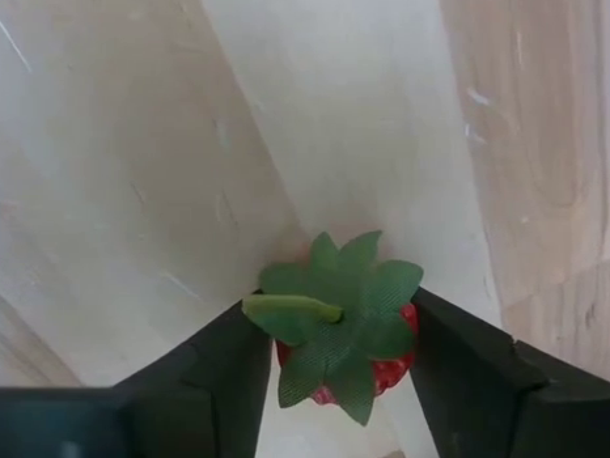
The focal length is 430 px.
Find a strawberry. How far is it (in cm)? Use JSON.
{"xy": [342, 334], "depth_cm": 8.5}
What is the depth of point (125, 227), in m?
0.094
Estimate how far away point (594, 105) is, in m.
0.103
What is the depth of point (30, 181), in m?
0.085
